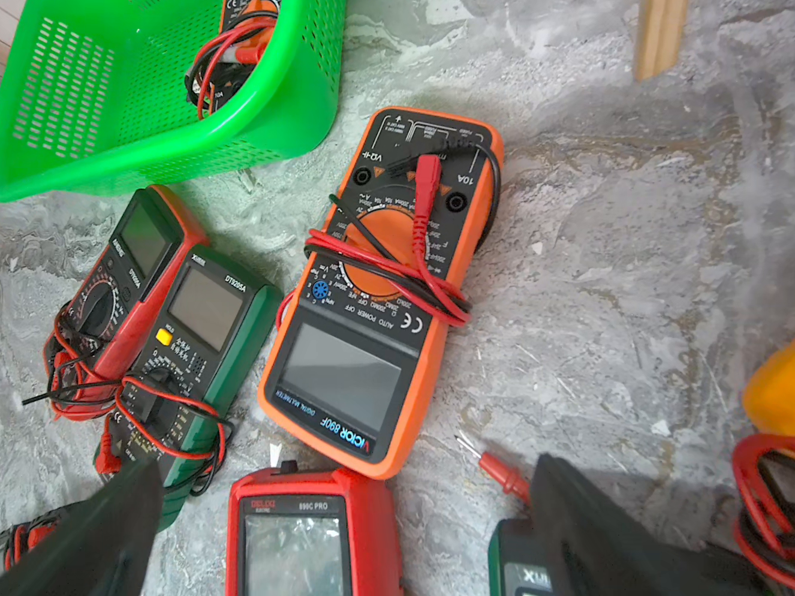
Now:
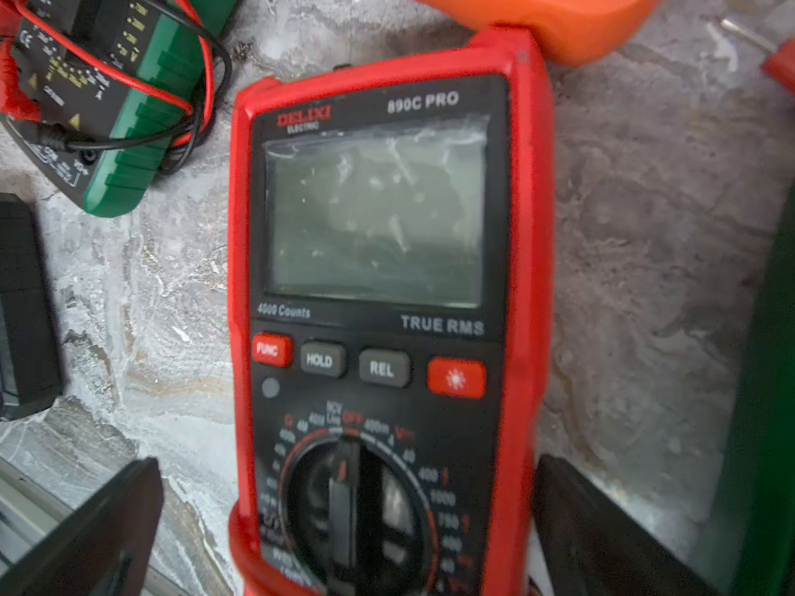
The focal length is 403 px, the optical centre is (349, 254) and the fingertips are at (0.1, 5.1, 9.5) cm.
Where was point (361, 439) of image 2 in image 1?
out of view
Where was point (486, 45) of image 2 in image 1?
[335, 482]
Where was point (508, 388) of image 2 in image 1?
out of view
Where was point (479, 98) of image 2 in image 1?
[335, 508]
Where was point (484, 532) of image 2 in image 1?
out of view
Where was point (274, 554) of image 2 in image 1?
out of view
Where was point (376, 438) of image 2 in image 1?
out of view
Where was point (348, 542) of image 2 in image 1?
out of view
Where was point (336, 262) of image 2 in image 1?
[279, 594]
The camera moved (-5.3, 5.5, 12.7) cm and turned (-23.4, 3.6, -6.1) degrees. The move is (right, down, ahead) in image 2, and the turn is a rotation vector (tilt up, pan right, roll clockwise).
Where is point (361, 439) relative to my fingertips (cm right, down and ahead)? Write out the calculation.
Same point in image 1: out of view, so can't triangulate
Depth ≈ 9.2 cm
Right of the camera ≈ 0.3 cm
Down from the camera ≈ 4.0 cm
From the fingertips = (right, down, depth) - fingertips = (0.3, 4.0, 9.2) - (0.1, 5.1, 9.5) = (0.2, -1.1, -0.3) cm
Between the fingers? maybe
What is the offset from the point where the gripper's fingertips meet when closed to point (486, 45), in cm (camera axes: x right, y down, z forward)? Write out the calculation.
Same point in image 1: (335, 482)
Lens distortion: small, but non-square pixels can throw off triangulation
Depth ≈ 8.3 cm
Right of the camera ≈ 2.8 cm
Down from the camera ≈ -4.0 cm
From the fingertips = (right, down, depth) - fingertips = (2.8, -4.0, 8.3) - (0.1, 5.1, 9.5) = (2.7, -9.1, -1.2) cm
Between the fingers? no
